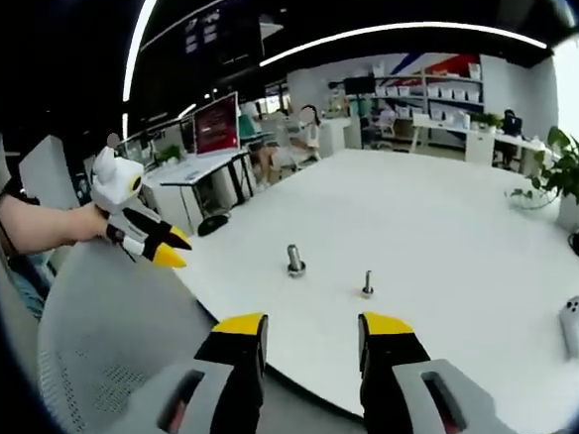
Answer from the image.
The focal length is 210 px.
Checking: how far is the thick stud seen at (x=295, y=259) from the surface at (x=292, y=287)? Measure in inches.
about 2 in
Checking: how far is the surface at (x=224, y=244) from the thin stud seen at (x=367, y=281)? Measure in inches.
about 16 in
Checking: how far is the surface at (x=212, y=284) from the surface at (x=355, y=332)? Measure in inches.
about 12 in
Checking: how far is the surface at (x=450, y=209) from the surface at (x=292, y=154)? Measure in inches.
about 96 in
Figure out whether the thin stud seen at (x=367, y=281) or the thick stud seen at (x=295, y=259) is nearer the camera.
the thin stud
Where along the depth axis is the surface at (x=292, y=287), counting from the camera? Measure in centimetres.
about 38 cm
